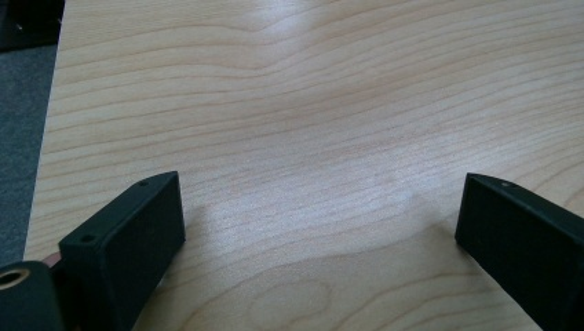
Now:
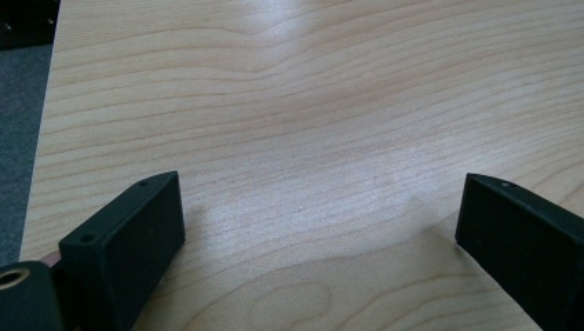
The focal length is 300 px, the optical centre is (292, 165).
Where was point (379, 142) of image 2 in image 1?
[381, 139]
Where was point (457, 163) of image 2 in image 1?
[461, 160]
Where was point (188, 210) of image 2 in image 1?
[188, 207]
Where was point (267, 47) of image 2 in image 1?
[269, 44]
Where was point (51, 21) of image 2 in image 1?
[60, 20]
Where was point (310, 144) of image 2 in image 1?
[311, 141]
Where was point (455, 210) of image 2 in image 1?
[457, 208]
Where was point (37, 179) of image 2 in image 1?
[42, 177]
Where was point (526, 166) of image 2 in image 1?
[533, 163]
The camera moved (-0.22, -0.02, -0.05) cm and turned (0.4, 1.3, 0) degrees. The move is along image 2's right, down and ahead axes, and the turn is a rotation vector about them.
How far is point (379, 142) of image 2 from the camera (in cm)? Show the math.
Match in image 1: (381, 139)
Lens distortion: small
With the camera's turn undone = (381, 139) rotated by (-0.4, -1.3, 0) degrees = (374, 141)
Disparity in x = 374 - 379 = -5 px, too small to triangulate
Depth by eye ≈ 11.6 cm
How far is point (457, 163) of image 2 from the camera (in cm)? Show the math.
Match in image 1: (461, 160)
Lens distortion: small
With the camera's turn undone = (461, 160) rotated by (-0.4, -1.3, 0) degrees = (452, 162)
Disparity in x = 452 - 457 = -5 px, too small to triangulate
Depth by eye ≈ 11.2 cm
